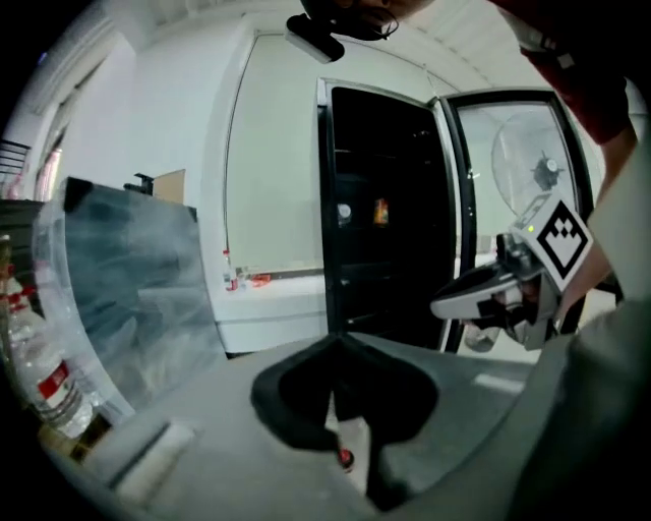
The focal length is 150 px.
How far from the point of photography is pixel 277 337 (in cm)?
73.6

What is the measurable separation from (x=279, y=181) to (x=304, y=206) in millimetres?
213

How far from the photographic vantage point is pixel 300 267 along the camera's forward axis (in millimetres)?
934

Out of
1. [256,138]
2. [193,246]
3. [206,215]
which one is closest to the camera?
[193,246]

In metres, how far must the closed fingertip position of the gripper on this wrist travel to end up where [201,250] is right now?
0.769

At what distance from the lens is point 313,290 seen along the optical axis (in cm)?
75.9

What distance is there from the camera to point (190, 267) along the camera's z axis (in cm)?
49.6

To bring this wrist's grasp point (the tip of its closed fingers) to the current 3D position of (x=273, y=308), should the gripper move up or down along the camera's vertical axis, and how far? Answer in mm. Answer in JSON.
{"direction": "down", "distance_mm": 197}

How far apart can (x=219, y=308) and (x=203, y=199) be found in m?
0.538

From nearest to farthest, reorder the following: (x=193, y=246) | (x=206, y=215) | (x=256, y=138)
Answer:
(x=193, y=246)
(x=206, y=215)
(x=256, y=138)

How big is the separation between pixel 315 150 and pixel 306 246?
2.019 feet

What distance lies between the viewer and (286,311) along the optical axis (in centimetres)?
71.8

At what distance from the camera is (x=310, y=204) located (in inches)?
34.98

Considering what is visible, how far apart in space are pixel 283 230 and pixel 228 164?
21.55 inches

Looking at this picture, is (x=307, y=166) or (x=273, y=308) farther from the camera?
(x=307, y=166)

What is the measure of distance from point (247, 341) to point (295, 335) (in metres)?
0.263

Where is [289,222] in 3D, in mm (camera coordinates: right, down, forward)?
(-251, -209, 876)

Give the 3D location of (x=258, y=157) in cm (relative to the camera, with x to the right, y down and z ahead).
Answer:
(-44.1, -60.8, 78.0)

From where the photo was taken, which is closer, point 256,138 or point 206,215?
point 206,215

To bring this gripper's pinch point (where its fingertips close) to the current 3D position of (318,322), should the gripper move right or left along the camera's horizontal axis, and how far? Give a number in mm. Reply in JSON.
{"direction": "left", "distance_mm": 77}

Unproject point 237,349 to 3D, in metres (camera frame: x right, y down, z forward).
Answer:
(-0.515, 0.503, 0.687)

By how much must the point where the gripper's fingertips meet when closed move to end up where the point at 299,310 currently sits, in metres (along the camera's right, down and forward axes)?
(-0.169, 0.213, 0.622)

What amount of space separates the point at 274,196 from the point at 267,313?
65.1 cm

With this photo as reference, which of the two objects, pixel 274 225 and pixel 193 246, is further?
pixel 274 225

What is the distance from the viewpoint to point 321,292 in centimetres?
74.6

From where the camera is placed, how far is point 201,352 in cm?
46.0

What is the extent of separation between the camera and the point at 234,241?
0.818 meters
